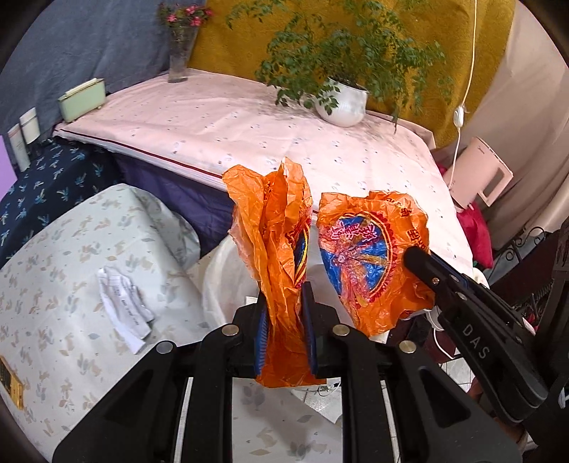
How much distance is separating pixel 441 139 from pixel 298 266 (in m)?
0.902

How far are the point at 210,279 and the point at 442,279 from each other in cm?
23.3

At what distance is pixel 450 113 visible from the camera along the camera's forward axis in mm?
541

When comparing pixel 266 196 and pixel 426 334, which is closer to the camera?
pixel 266 196

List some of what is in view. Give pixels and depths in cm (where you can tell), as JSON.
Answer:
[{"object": "crumpled orange plastic snack wrapper", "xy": [274, 249], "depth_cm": 10.3}, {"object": "floral-cloth table", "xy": [71, 285]}]

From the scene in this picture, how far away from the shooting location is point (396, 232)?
5.74 inches

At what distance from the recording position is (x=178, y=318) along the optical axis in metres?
0.218

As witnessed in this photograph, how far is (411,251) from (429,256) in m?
0.013

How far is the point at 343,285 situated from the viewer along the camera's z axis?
15.3 centimetres

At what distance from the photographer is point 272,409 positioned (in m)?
0.174

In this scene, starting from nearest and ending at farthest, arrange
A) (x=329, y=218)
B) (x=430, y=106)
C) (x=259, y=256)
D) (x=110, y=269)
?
(x=259, y=256) → (x=329, y=218) → (x=110, y=269) → (x=430, y=106)

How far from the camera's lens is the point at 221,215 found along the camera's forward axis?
2.245 ft

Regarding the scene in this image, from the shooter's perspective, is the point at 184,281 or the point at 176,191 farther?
the point at 176,191

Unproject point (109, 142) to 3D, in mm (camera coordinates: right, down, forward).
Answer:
(-431, -216, 373)

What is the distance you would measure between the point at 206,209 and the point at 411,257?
644 mm

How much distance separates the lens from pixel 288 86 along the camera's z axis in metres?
0.493

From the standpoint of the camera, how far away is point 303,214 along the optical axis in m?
0.115

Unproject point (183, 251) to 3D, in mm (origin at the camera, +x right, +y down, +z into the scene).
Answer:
(-265, 53, 527)
